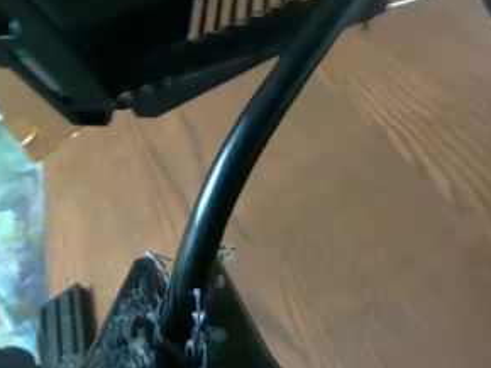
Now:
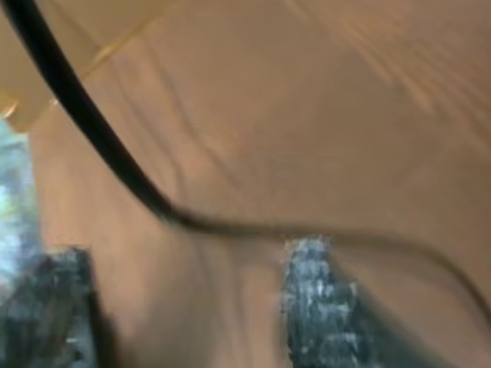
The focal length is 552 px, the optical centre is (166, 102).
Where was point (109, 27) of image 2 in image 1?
hidden
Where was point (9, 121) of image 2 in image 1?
[27, 148]
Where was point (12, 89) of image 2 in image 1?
[35, 117]
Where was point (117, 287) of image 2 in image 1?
hidden
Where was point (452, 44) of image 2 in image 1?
[476, 133]
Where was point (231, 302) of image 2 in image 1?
hidden
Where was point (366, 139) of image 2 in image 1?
[383, 216]
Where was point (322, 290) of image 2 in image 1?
on the gripper
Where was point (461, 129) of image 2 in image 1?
[479, 219]
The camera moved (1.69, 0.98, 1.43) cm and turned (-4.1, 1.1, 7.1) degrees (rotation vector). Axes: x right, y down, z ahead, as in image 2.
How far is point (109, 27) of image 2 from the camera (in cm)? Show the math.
In image 1: hidden, so can't triangulate
Depth: about 92.3 cm
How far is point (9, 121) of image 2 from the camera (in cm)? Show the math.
In image 1: (27, 148)
Lens distortion: small
Corrected for the turn = (27, 148) rotated by (4.1, -1.1, -7.1) degrees = (21, 126)
Shift in x = 21 - 9 = 12 px
Pixels from centre = 21 - 166 = -145 px
Depth = (focal length * move right - pixels from centre * move ahead) / shift = (552 * 1.69 - (-145) * 1.43) / 12 = (932.88 - (-207.35)) / 12 = 1140.23 / 12 = 95.0 cm
